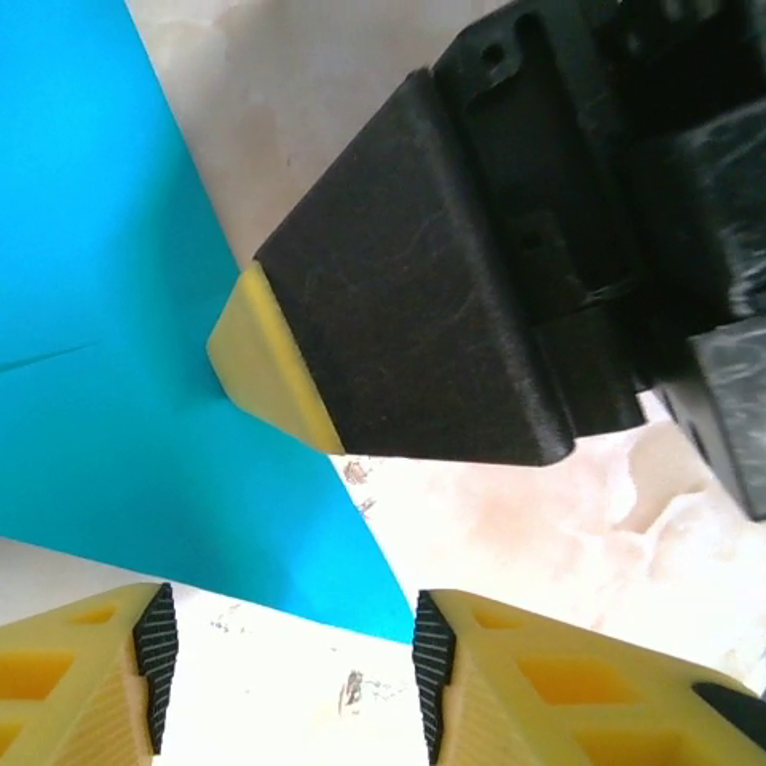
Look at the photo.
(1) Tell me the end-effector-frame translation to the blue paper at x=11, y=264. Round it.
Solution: Left 6 centimetres, up 4 centimetres and forward 6 centimetres.
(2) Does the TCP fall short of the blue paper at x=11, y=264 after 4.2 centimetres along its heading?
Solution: Yes.
